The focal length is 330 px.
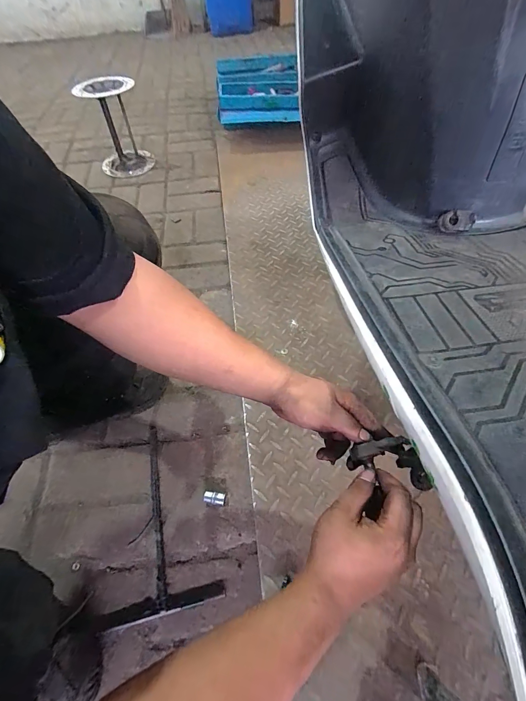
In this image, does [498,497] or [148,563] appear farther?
[148,563]

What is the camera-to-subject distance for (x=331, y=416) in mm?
349

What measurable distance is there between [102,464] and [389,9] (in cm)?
81.2

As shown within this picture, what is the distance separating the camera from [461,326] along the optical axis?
319mm

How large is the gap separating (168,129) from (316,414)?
1.652m

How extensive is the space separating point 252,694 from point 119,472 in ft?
1.603

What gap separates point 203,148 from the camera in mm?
1415

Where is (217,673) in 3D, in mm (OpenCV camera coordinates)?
(-33, 234, 237)

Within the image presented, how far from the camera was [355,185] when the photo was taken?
0.490 metres

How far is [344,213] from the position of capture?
0.496 m

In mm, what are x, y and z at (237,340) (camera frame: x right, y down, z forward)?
(-29, -12, 375)

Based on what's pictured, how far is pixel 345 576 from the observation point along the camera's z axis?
285mm

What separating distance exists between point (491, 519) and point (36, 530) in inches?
27.19

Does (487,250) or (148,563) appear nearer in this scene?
(487,250)

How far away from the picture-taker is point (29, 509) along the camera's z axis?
1.937 feet

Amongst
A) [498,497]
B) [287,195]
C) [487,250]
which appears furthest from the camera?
[287,195]

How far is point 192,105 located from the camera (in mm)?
1671

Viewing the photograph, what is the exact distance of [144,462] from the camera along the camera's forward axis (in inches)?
25.35

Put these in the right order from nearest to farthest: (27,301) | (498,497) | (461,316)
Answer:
(498,497) < (27,301) < (461,316)

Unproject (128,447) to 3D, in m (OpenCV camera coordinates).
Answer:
(-0.273, 0.198, 0.664)

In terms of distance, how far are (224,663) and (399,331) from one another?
0.309m

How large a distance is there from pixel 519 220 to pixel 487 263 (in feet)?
0.447
